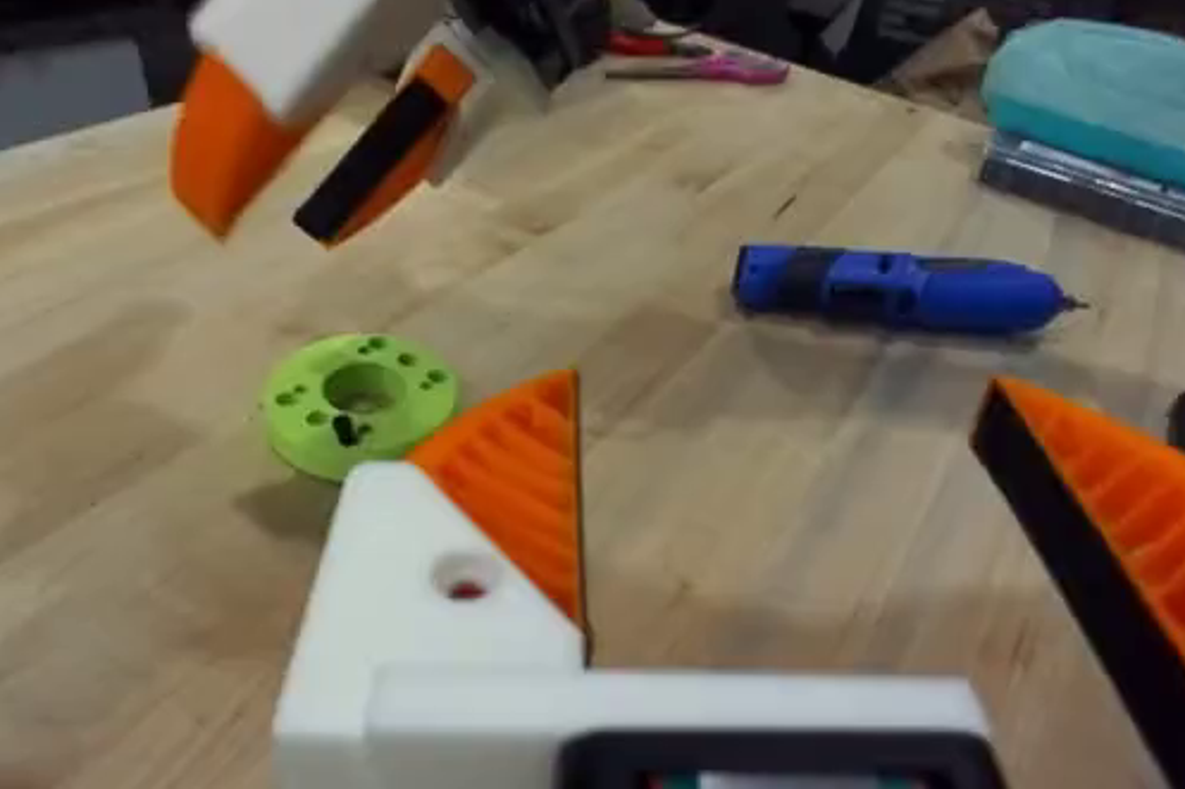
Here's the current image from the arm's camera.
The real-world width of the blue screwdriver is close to 5 cm.
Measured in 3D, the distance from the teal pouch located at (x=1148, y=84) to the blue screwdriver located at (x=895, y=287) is 37 cm.
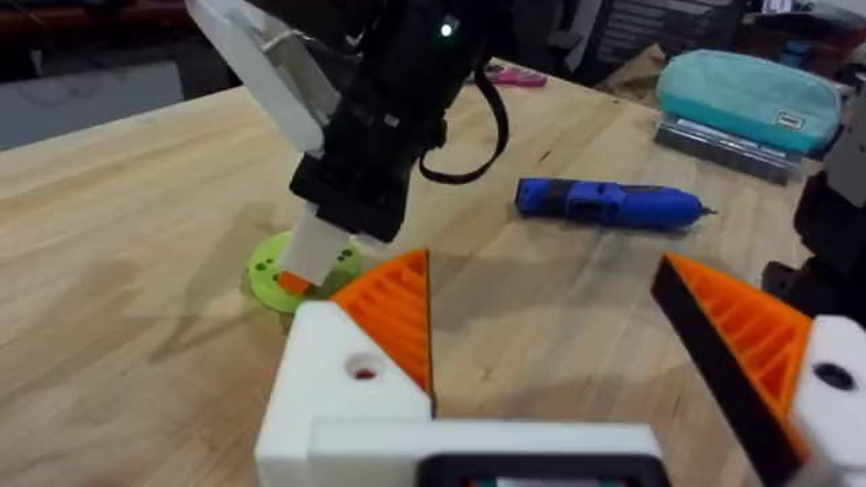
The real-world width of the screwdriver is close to 5 cm.
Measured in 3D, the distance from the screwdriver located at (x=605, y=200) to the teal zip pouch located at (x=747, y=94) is 37 cm.
